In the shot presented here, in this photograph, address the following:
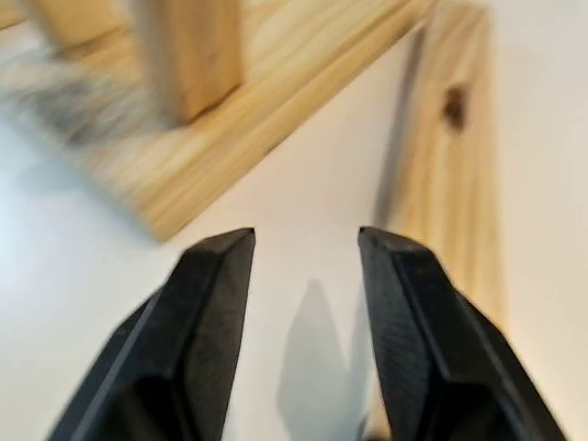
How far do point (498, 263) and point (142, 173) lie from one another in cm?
13.4

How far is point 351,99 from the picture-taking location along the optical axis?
193 millimetres

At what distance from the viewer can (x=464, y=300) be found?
2.43 inches

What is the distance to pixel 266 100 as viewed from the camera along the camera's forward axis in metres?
0.153

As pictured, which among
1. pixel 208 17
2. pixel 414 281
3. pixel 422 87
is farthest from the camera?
pixel 422 87

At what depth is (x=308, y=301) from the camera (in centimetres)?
11.8

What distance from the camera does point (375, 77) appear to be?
206 millimetres

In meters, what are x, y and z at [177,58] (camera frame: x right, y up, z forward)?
(-0.043, 0.059, 0.123)

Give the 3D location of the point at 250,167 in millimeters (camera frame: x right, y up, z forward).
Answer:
(-21, 25, 160)

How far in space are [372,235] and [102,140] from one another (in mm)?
119

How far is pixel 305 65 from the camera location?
0.549 ft

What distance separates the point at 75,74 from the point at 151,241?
0.354ft

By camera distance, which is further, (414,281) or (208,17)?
(208,17)

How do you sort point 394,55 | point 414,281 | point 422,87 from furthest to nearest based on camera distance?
point 394,55 → point 422,87 → point 414,281

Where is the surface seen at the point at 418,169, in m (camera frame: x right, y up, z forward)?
(0.051, 0.021, 0.136)

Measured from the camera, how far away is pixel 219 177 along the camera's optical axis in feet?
0.480

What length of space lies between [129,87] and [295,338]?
0.141 metres

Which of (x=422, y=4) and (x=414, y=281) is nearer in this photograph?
(x=414, y=281)

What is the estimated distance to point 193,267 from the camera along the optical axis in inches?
2.68

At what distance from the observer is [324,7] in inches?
7.98

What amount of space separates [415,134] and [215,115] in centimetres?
8.9

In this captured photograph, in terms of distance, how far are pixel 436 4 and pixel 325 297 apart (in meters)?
0.218

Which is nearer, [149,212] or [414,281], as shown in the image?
[414,281]
